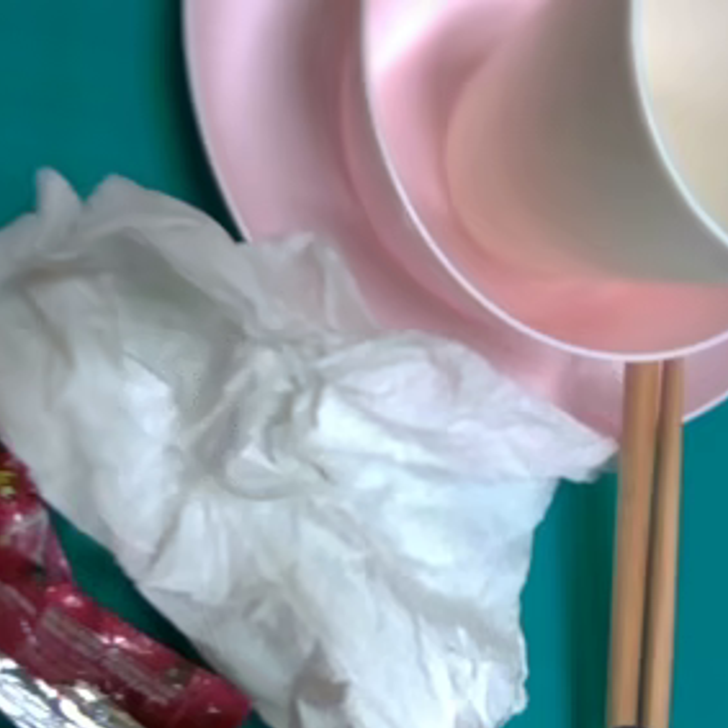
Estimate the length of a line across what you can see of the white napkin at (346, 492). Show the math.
Physical size ~ 15.7 cm
Endpoints: (39, 191), (526, 668)
Apparent size = sqrt((526 - 39)**2 + (668 - 191)**2) = 682 px
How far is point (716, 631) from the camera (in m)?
0.247
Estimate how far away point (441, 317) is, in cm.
20.7
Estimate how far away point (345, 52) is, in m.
0.196
